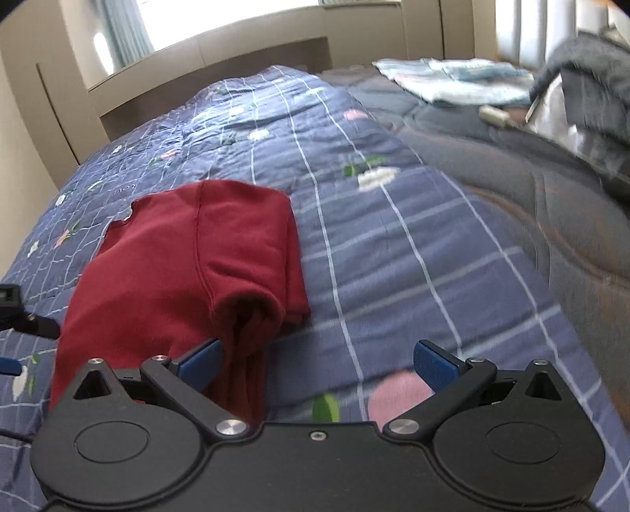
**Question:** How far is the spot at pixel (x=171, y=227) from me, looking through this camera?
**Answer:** 23.9 centimetres

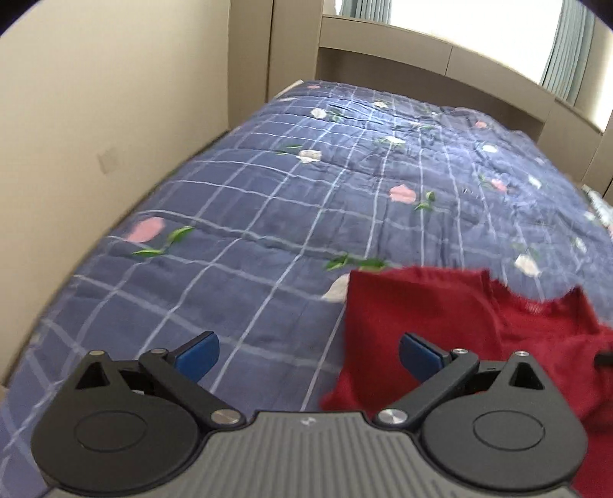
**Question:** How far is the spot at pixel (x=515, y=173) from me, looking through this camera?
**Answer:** 57.0 centimetres

